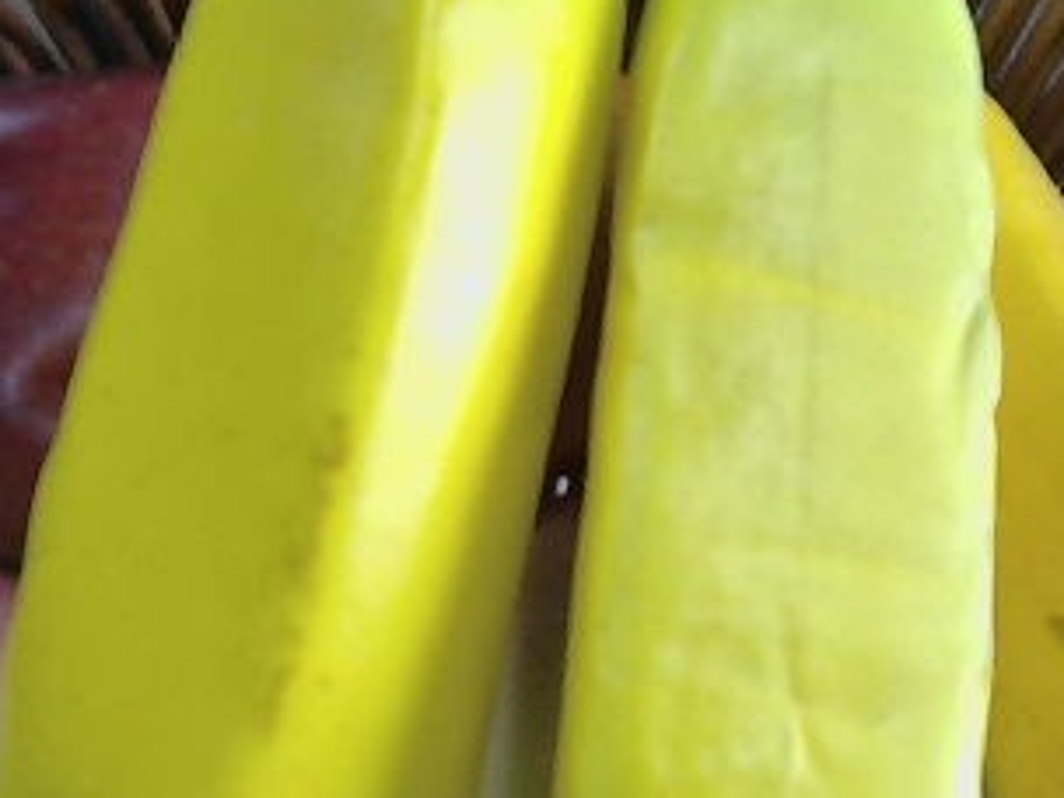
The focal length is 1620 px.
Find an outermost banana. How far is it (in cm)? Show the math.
Location: (313, 400)
Edge pixels: (46, 476), (521, 539)
Span in the image = √((521 - 46)² + (539 - 476)²) = 479 px
Physical span ≈ 4.1 cm
Distance = focal length · physical span / span in the image = 1620 · 4.1 / 479 = 13.9 cm
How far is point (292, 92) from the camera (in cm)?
13.2
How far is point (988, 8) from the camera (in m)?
0.190
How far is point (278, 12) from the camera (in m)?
0.135
